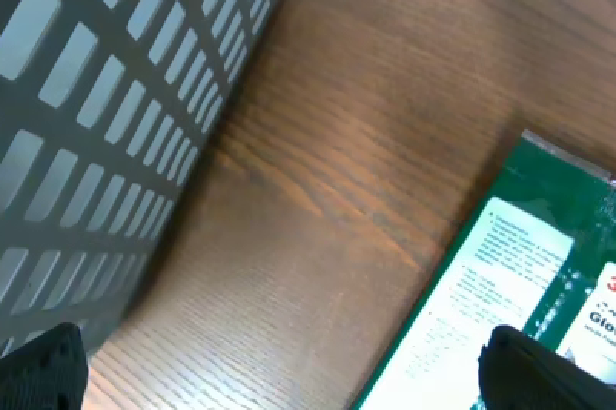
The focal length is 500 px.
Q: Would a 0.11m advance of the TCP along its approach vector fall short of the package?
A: yes
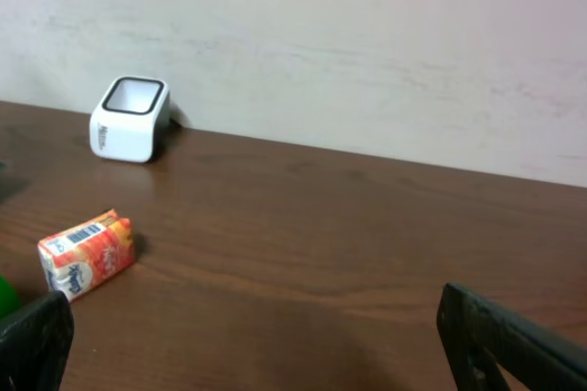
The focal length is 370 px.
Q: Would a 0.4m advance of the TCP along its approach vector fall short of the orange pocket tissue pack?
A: no
